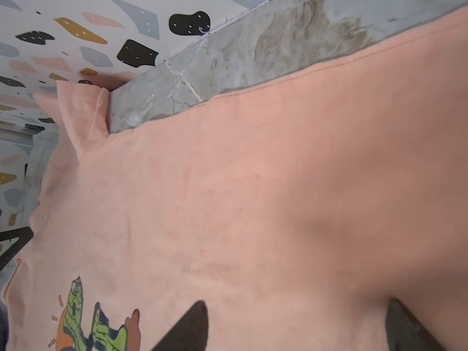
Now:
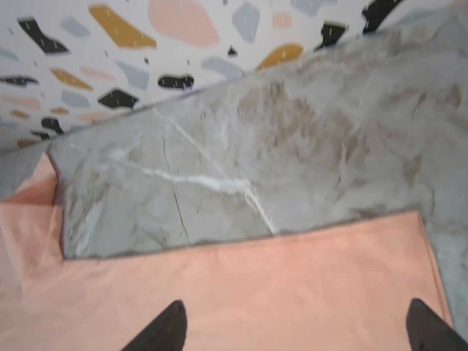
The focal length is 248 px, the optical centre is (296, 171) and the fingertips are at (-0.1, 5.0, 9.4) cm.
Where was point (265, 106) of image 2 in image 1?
[294, 41]
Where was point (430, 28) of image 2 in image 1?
out of view
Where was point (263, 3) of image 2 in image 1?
out of view
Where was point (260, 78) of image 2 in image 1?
out of view
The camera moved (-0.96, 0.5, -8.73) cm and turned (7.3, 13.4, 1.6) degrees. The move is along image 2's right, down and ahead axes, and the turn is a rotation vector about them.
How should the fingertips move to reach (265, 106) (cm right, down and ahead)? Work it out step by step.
Same point in image 1: (294, 41)
Lens distortion: small
Without the rotation = (294, 41) rotated by (-7.3, -13.4, -1.6) degrees = (233, 77)
Shift in x = 233 - 265 = -32 px
Pixels from centre = 233 - 296 = -63 px
Depth = (focal length * move right - pixels from centre * move ahead) / shift = (248 * (-0.96) - (-63) * (-8.73)) / (-32) = (-238.08 - 549.99) / (-32) = -788.07 / (-32) = 24.6 cm
Right of the camera ≈ -3.1 cm
Down from the camera ≈ -6.0 cm
Offset = (right, down, depth) - fingertips = (-3.1, -6.0, 24.6) - (-0.1, 5.0, 9.4) = (-3.0, -11.0, 15.2) cm
Between the fingers? no
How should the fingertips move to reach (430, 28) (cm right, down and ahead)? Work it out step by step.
Same point in image 1: out of view, so can't triangulate
Estimated depth ≈ 20.2 cm
Right of the camera ≈ 10.9 cm
Down from the camera ≈ -11.0 cm
Offset = (right, down, depth) - fingertips = (10.9, -11.0, 20.2) - (-0.1, 5.0, 9.4) = (11.0, -16.0, 10.8) cm
Between the fingers? no
